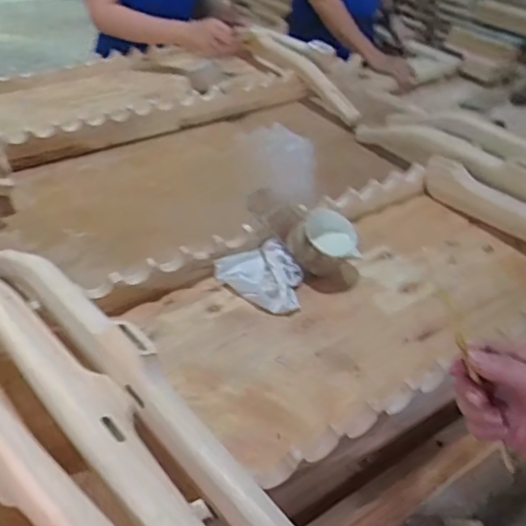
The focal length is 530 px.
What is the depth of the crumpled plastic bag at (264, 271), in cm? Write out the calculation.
Opposite edges: (214, 275), (303, 275)
Real size ≈ 12.3 cm
Apparent size = 303 - 214 = 89 px
Distance from the camera = focal length × real size / apparent size = 530 × 12.3 / 89 = 73.2 cm
